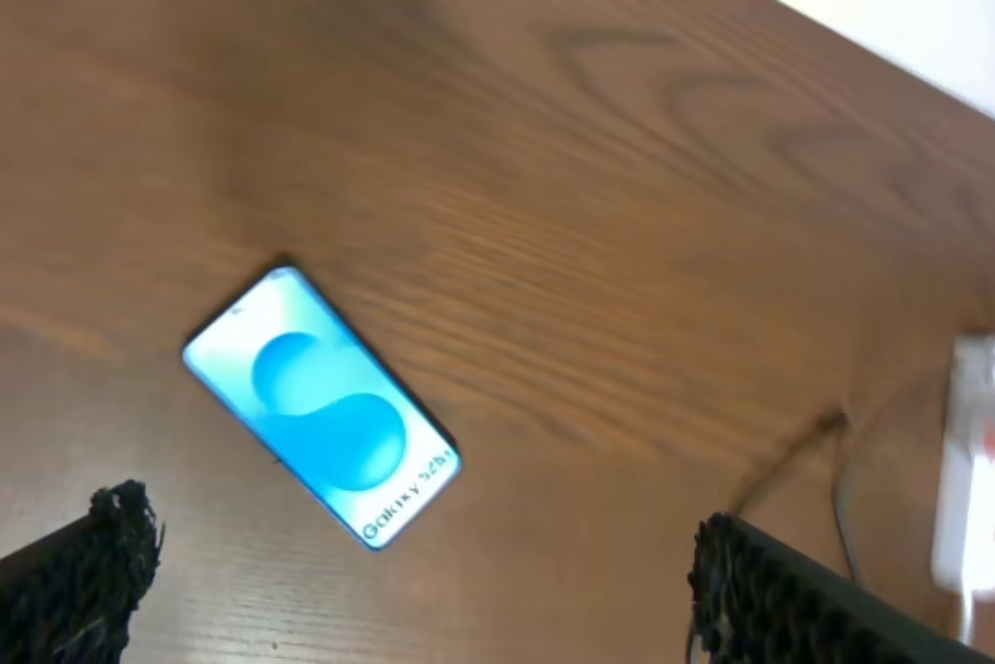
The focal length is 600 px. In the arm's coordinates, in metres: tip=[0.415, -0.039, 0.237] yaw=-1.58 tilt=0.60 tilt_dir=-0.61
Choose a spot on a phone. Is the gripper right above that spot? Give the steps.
Phone: pixel (280, 358)
Going straight down, the gripper lands at: (255, 407)
Gap right in the image: about 0.012 m
Gap up in the image: about 0.025 m
Image right, in the arm's axes = (cos(yaw), sin(yaw)) = (cos(-1.58), sin(-1.58)) = (-0.009, -1.000)
Image up, in the arm's axes = (-sin(yaw), cos(yaw)) = (1.000, -0.009)
Move = gap right * image right + gap up * image up = 0.012 * (-0.009, -1.000) + 0.025 * (1.000, -0.009) = (0.025, -0.012) m
New position = tip + move = (0.415, -0.039) + (0.025, -0.012) = (0.440, -0.051) m
Length of the move = sqrt(0.025^2 + (-0.012)^2) = 0.028 m
Lined up (within 0.02 m)? 0.028 >= 0.02, so no
